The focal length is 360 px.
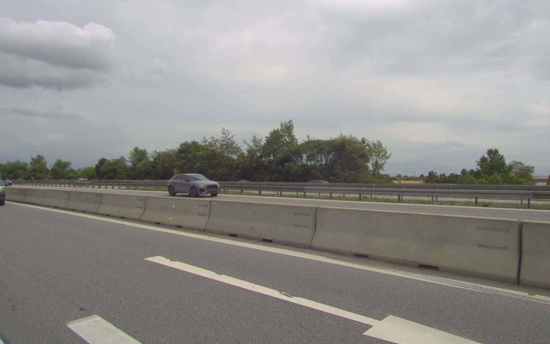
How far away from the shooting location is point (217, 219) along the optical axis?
30.0 feet

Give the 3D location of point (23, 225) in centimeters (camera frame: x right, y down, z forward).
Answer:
(-778, 161, 1126)

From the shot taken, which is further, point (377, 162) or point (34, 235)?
point (377, 162)

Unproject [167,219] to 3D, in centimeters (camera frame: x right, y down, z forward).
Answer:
(-308, 133, 1033)

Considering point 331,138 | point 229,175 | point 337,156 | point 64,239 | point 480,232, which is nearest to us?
point 480,232

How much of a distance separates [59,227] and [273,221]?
22.8 ft

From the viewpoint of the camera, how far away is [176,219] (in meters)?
10.4

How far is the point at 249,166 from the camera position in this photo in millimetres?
65208

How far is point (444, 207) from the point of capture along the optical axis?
50.9 ft

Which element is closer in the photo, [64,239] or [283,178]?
[64,239]

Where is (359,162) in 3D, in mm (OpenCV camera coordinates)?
(12486, -1393, 51868)

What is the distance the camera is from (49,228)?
10601mm

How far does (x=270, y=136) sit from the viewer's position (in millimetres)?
63806

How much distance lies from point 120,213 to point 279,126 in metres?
54.0

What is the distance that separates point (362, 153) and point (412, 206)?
37239 millimetres

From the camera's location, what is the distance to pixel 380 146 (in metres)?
57.1

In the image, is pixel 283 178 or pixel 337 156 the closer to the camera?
pixel 337 156

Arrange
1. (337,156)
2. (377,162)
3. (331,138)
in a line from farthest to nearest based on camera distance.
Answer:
(377,162) → (331,138) → (337,156)

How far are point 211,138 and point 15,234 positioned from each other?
225 feet

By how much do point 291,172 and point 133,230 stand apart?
150 feet

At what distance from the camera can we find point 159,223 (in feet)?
35.7

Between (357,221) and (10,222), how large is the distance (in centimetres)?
1189

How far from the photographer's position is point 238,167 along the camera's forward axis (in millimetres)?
70729
